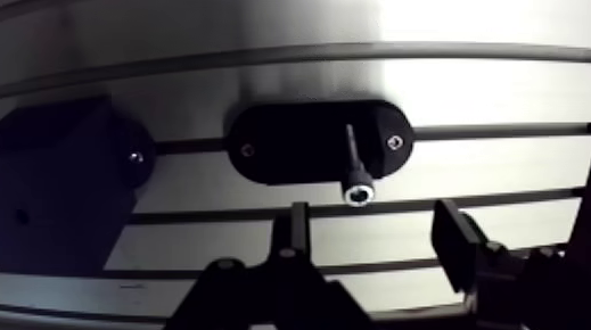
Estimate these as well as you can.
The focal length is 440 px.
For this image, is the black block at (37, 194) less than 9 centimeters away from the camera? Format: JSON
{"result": false}
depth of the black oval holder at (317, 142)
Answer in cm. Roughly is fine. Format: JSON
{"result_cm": 23}
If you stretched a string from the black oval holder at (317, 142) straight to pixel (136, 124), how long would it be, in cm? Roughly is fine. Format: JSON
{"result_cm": 11}
